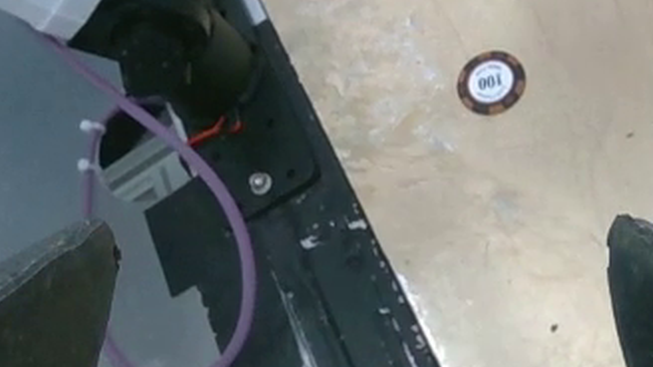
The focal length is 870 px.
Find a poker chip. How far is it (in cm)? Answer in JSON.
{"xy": [490, 80], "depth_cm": 50.0}
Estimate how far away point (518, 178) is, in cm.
47.0
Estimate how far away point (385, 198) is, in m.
0.499
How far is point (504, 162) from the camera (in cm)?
47.8
